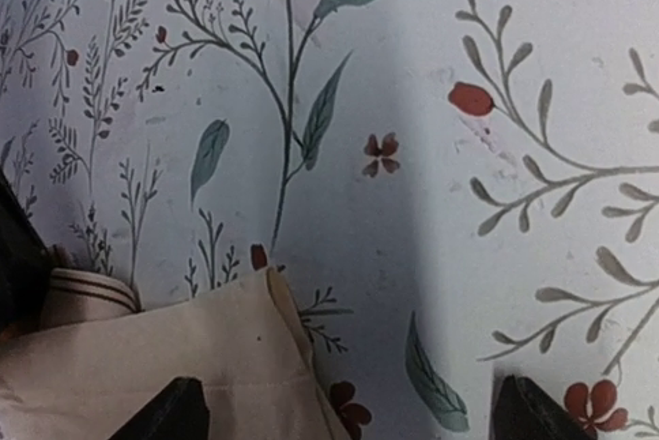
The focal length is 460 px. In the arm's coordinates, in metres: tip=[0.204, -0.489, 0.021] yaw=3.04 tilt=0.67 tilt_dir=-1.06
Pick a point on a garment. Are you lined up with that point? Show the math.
Garment: at (64, 386)
Where the gripper would land if it went straight down: (378, 381)
Offset right in the image ≈ -0.094 m
Offset up in the image ≈ -0.015 m
Image right, in the arm's axes = (cos(yaw), sin(yaw)) = (cos(3.04), sin(3.04)) = (-0.995, 0.101)
Image up, in the arm's axes = (-sin(yaw), cos(yaw)) = (-0.101, -0.995)
Move = offset right × image right + offset up × image up = -0.094 × (-0.995, 0.101) + (-0.015) × (-0.101, -0.995) = (0.095, 0.005) m
Target = tip + move = (0.204, -0.489) + (0.095, 0.005) = (0.299, -0.484) m
Length of the move = √(0.095² + 0.005²) = 0.095 m
Lined up (within 0.02 m)? 0.095 ≥ 0.02, so no
